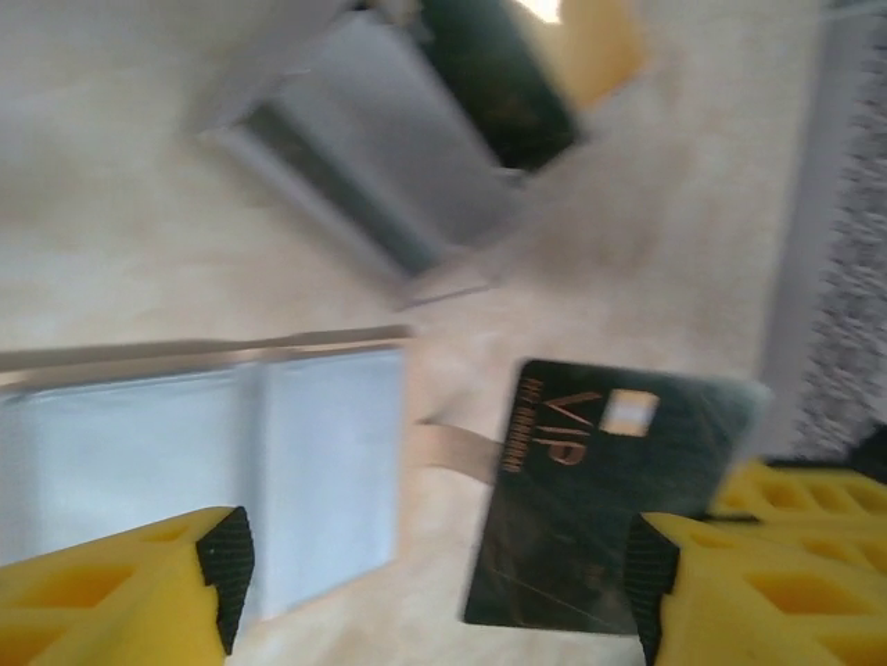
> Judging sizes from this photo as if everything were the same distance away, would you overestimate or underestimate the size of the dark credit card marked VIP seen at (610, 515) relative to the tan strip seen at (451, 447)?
overestimate
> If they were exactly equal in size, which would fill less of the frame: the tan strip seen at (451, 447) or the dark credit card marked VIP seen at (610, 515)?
the tan strip
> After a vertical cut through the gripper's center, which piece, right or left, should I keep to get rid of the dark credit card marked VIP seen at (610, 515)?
left
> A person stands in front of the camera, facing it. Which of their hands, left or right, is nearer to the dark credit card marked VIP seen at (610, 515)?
left
